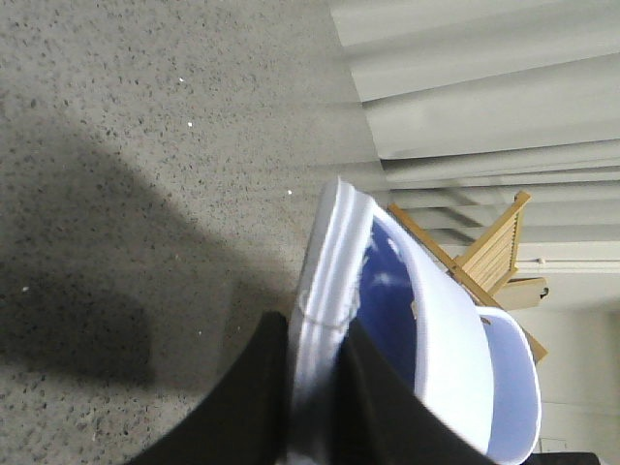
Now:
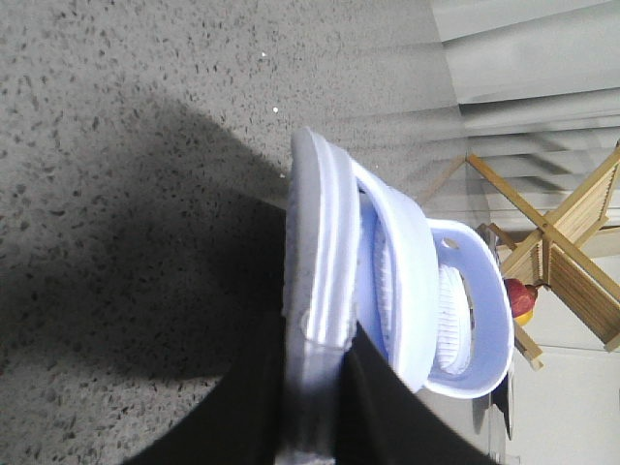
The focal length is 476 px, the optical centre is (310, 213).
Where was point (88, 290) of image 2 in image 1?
[14, 226]
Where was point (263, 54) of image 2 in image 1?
[181, 80]
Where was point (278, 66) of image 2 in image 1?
[194, 91]
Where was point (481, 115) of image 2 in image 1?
[402, 170]
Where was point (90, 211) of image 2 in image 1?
[22, 168]
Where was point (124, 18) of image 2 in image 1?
[63, 34]
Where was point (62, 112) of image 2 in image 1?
[8, 92]
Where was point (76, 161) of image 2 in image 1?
[14, 128]
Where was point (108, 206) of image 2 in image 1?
[37, 168]
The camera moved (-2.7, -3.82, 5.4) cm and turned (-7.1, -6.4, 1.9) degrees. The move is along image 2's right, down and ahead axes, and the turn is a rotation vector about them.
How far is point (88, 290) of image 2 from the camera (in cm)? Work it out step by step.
Match in image 1: (14, 226)
Lens distortion: small
Without the rotation = (14, 226) rotated by (7.1, 6.4, -1.9) degrees = (82, 176)
Shift in y = 176 - 290 = -114 px
Pixels from centre = 176 - 213 = -37 px
Depth = (focal length · move down - pixels from centre · move ahead) / shift = (476 · (-3.82) - (-37) · 5.4) / (-114) = (-1818.32 - (-199.8)) / (-114) = -1618.52 / (-114) = 14.2 cm
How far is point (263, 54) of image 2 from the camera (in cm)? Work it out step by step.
Match in image 1: (181, 80)
Lens distortion: small
Without the rotation = (181, 80) rotated by (7.1, 6.4, -1.9) degrees = (227, 22)
Shift in x = 227 - 263 = -36 px
Pixels from centre = 227 - 310 = -83 px
Depth = (focal length · move right - pixels from centre · move ahead) / shift = (476 · (-2.7) - (-83) · 5.4) / (-36) = (-1285.2 - (-448.2)) / (-36) = -837 / (-36) = 23.2 cm
